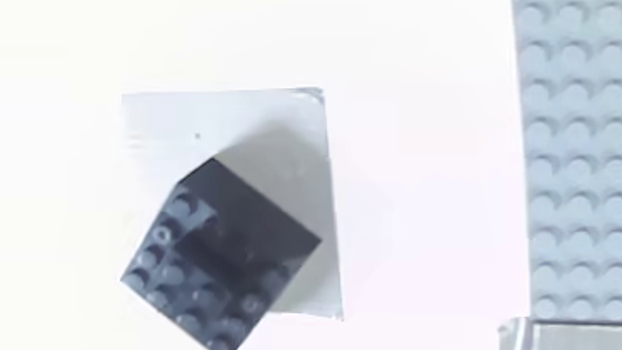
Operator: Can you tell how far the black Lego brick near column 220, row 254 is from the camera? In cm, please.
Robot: 20.0 centimetres
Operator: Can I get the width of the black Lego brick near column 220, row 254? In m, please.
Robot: 0.032 metres
